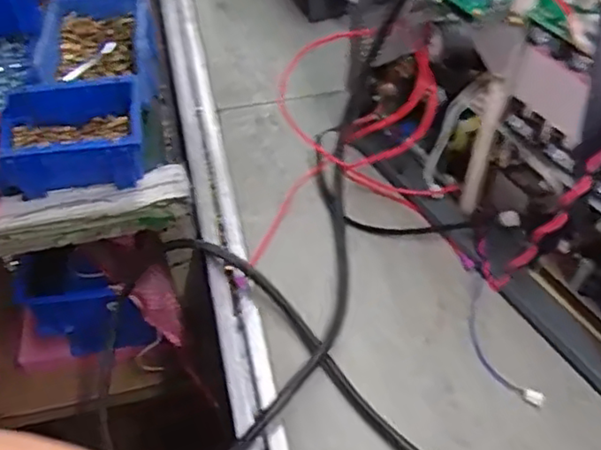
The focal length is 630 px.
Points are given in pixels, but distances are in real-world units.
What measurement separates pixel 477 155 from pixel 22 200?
0.475 m

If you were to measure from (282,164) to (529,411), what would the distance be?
36.7 cm

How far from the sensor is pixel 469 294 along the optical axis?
613 mm

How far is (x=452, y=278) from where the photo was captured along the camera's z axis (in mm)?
620

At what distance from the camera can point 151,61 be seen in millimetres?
763

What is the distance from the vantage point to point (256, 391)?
1.844 ft

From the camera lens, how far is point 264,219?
2.225 ft

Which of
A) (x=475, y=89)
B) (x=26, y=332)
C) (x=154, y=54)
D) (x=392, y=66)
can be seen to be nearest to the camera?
(x=475, y=89)

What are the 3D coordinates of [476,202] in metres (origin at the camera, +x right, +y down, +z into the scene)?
(0.185, -0.023, 0.668)

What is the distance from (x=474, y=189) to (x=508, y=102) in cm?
12.7

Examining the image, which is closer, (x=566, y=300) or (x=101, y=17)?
(x=566, y=300)

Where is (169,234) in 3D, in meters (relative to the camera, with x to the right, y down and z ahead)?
(-0.149, 0.011, 0.716)

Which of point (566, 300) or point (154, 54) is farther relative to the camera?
point (154, 54)

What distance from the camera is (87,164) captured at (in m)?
0.666

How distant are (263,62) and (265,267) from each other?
0.338m

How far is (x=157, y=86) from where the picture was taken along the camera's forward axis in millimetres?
771

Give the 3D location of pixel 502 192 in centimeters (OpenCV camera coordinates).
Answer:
(20.0, -3.2, 63.1)

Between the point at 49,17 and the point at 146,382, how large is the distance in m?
0.517

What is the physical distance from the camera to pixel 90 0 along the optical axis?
0.796 m

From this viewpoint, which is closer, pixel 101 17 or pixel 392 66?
pixel 392 66

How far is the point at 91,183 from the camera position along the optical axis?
68.1 centimetres

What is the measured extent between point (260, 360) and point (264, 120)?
0.326m

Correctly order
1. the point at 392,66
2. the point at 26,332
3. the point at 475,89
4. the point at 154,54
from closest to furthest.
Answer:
1. the point at 475,89
2. the point at 392,66
3. the point at 154,54
4. the point at 26,332
